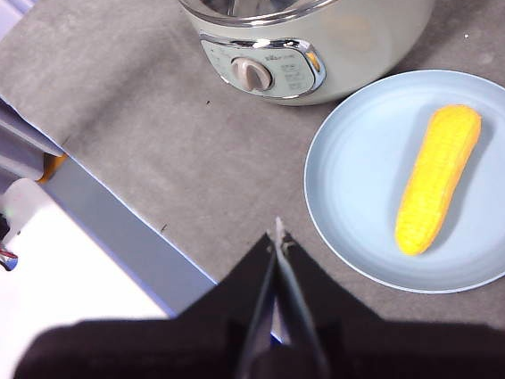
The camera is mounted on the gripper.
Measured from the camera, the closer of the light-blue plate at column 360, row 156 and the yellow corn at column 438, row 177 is the yellow corn.
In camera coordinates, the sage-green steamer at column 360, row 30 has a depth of 33.0 centimeters.
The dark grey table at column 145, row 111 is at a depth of 50.7 centimeters.
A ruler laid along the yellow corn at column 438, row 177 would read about 13.1 centimeters.
